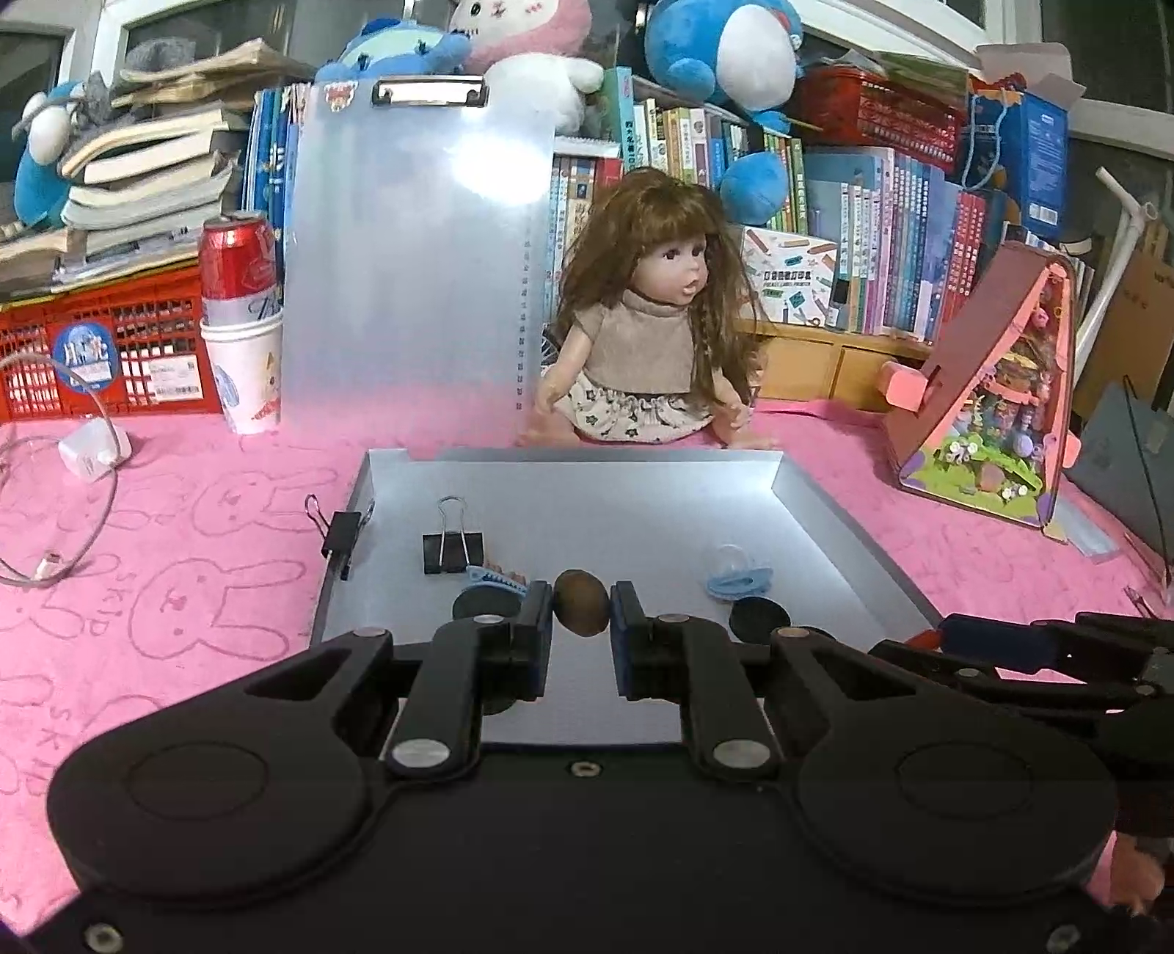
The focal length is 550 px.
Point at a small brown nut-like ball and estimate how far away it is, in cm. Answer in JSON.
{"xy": [580, 597], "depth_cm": 14.8}
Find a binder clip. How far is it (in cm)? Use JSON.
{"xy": [450, 551], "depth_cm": 28.9}
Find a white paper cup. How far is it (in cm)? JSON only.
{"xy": [242, 352], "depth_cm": 37.2}
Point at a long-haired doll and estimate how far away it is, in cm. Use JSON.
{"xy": [654, 362], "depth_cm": 45.4}
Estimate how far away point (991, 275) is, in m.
0.391
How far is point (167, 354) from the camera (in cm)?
40.6
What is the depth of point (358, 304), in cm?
41.2
